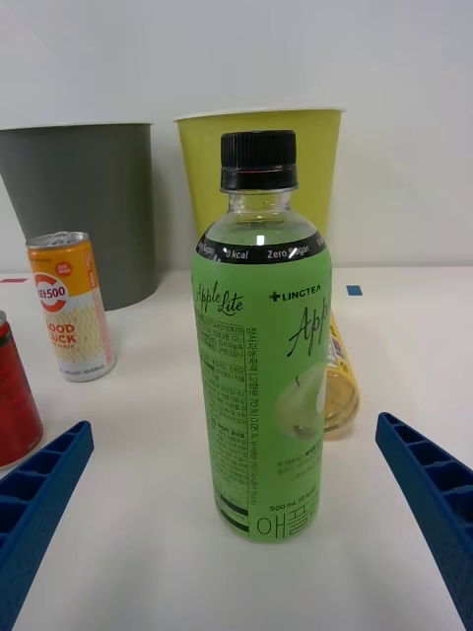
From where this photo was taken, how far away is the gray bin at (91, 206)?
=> 18.0 inches.
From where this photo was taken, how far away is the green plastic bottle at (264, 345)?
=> 6.3 inches.
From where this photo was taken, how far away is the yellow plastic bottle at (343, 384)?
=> 10.3 inches.
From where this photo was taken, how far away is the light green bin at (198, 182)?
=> 17.7 inches.
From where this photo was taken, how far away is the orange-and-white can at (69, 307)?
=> 13.1 inches.
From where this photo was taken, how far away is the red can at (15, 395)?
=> 10.4 inches.
